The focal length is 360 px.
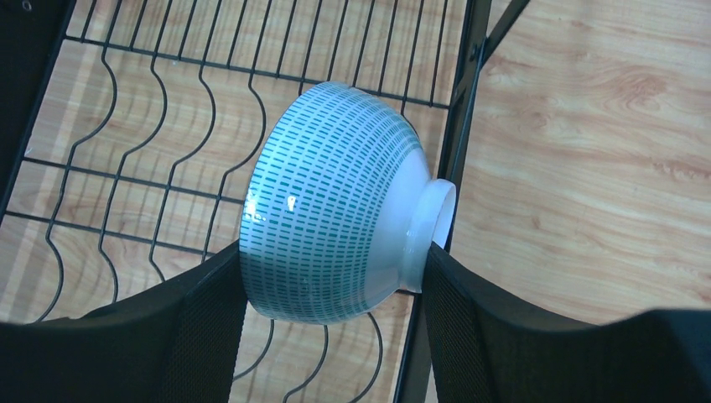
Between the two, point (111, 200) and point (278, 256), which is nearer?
point (278, 256)

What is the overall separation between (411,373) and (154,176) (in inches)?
8.81

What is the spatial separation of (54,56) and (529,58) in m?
0.346

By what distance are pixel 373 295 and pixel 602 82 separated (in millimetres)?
255

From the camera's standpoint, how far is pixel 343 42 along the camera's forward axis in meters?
0.273

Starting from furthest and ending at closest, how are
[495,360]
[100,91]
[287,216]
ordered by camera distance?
[100,91] → [287,216] → [495,360]

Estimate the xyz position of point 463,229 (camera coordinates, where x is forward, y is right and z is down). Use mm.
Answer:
(255, 78, 21)

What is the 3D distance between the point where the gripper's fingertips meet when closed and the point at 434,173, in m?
0.134

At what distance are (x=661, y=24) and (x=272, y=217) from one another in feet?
1.103

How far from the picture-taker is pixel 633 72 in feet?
0.883

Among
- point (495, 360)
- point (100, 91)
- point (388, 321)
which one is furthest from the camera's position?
point (100, 91)

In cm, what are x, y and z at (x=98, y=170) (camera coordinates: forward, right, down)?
(26.3, -18.7, -2.1)

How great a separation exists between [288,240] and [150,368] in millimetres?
56

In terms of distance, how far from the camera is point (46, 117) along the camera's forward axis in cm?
26.9

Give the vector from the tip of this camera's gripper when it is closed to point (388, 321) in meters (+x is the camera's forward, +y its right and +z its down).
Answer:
(0.097, 0.031, 0.064)

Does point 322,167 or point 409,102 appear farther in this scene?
point 409,102

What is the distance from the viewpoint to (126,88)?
0.271 metres

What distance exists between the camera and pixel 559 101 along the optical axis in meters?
0.267

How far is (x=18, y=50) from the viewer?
0.225 m

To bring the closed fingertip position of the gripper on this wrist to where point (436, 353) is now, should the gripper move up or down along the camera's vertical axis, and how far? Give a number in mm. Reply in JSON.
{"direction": "down", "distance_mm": 27}

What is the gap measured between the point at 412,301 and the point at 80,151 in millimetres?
266

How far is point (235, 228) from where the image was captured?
25.6 centimetres

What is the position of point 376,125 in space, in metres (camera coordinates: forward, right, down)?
(0.134, 0.009, -0.027)

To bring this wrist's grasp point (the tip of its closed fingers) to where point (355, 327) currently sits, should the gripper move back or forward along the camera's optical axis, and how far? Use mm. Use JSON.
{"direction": "forward", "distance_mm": 97}

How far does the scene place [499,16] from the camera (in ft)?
0.894

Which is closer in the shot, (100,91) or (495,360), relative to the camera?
(495,360)

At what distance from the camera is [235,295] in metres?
0.114
